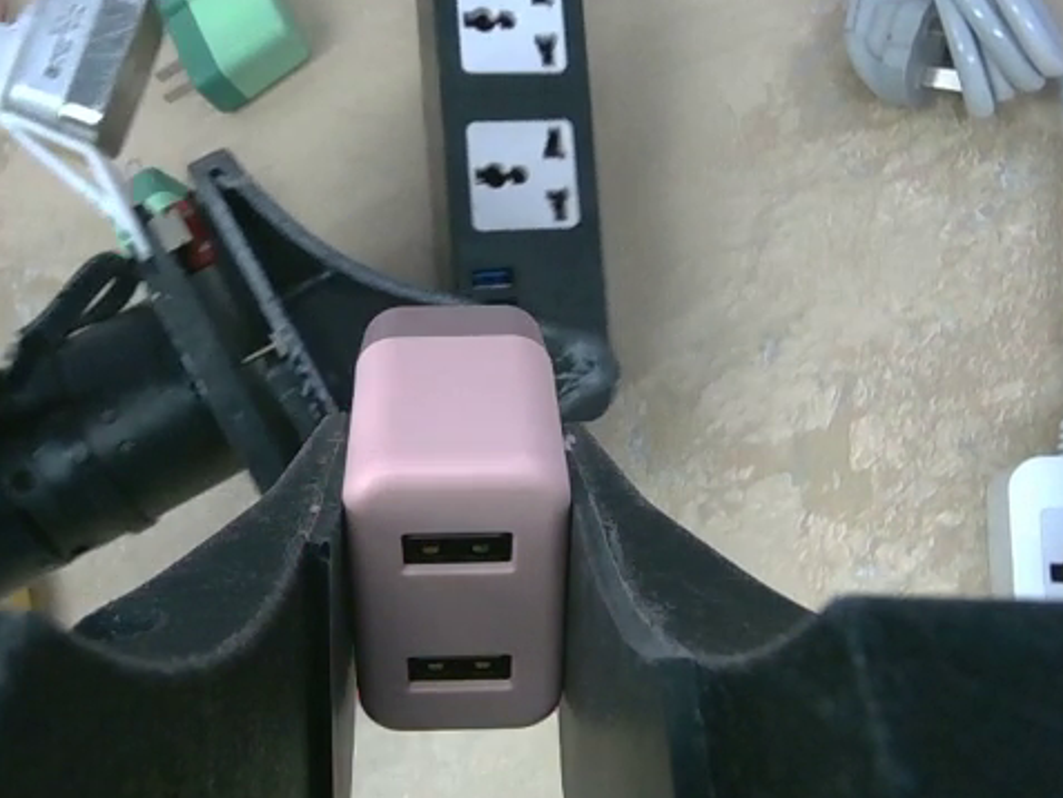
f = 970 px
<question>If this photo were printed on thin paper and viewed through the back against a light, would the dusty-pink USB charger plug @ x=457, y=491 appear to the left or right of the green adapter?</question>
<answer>left</answer>
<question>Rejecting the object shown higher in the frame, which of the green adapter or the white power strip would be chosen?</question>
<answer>the white power strip</answer>
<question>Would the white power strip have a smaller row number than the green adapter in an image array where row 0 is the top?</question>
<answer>no</answer>
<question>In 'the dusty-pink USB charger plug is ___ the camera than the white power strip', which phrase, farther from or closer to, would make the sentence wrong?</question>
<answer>farther from</answer>
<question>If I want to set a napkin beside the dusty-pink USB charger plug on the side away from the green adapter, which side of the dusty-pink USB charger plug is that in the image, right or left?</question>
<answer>right</answer>
